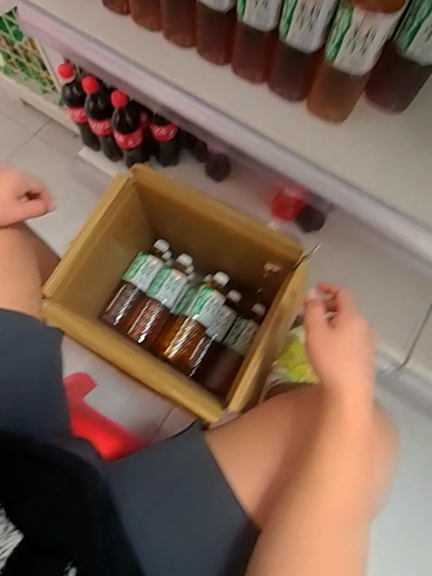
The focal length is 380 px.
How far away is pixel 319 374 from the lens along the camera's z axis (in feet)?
1.319

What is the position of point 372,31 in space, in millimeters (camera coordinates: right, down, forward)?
(159, -261, 360)

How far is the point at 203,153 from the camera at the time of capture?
87.8 centimetres

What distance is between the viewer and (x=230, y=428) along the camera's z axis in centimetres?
50.7

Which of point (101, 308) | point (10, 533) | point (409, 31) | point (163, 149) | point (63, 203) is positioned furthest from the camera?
point (63, 203)

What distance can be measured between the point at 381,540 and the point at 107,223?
978 mm

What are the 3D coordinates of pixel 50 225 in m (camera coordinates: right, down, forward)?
(-0.454, -0.172, 1.010)

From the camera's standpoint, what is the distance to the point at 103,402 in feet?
2.903

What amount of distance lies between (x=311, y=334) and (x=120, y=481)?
0.271 metres

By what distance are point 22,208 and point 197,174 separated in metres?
0.517

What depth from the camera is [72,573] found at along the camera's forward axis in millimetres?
316

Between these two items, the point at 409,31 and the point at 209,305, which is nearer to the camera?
the point at 409,31

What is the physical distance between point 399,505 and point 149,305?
2.496 ft

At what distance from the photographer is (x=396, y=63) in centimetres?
46.3

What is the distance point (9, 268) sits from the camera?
20.16 inches

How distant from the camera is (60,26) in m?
0.546

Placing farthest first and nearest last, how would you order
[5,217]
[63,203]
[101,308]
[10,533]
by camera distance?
[63,203], [101,308], [5,217], [10,533]

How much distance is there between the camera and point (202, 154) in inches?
34.64

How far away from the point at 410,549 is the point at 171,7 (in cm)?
119.2

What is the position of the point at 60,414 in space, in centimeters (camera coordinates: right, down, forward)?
(-18.3, 14.5, 46.2)

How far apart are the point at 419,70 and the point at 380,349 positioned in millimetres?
565

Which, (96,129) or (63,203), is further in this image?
(63,203)

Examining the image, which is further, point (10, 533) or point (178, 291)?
point (178, 291)
